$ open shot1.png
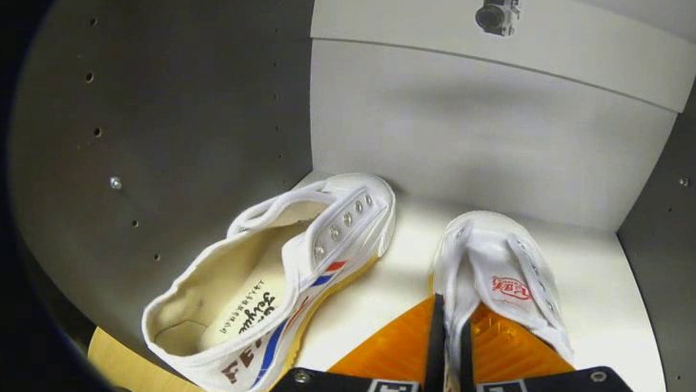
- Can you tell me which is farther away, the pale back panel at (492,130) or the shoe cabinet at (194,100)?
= pale back panel
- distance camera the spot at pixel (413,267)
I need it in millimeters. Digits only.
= 242
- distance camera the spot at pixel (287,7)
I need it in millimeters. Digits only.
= 217
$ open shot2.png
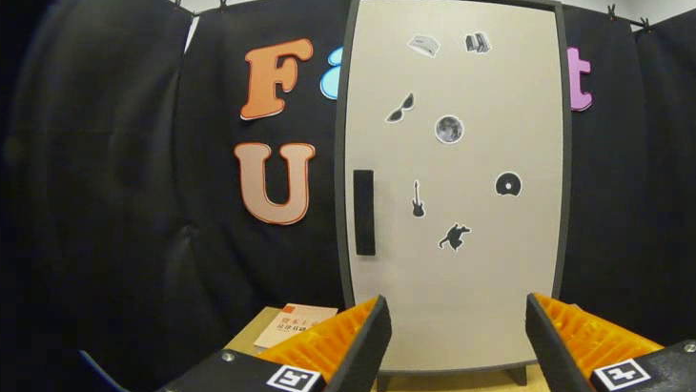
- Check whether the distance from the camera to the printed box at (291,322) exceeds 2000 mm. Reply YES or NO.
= NO
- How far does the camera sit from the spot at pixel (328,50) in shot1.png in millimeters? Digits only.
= 264
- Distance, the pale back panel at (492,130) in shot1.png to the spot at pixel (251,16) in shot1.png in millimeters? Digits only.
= 228
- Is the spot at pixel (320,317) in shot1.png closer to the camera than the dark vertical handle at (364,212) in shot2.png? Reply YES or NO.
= YES
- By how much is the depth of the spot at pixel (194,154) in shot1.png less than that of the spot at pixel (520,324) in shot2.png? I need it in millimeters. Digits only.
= 281
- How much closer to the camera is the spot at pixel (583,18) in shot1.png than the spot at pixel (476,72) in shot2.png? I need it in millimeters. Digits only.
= 282
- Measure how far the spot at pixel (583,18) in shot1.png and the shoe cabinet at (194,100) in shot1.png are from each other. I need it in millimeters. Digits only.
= 292
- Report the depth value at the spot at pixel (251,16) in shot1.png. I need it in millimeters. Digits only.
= 191
